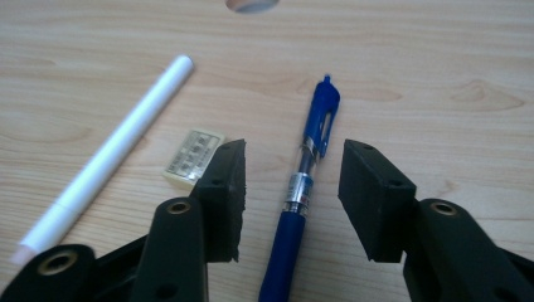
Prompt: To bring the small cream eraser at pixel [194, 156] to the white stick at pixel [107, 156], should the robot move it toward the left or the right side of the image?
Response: left

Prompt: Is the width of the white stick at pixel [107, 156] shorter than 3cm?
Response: yep

